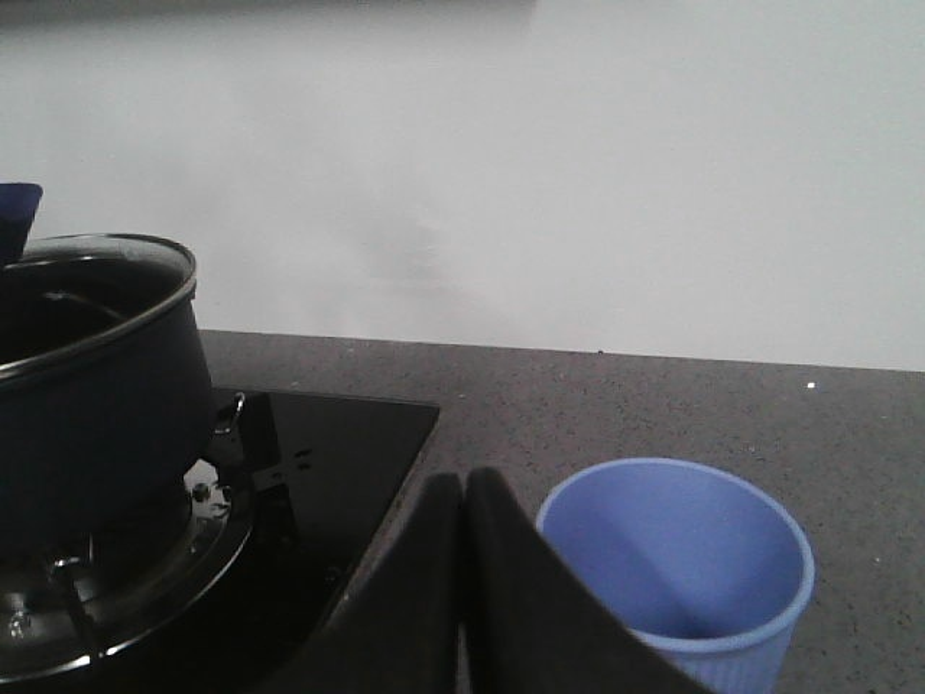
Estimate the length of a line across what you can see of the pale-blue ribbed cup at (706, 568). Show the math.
Physical span ≈ 8.3 cm
Endpoints: (578, 472), (793, 633)
Apparent span = √((793 − 578)² + (633 − 472)²) = 269 px
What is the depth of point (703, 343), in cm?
54.1
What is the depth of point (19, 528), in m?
0.286
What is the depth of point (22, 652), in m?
0.315
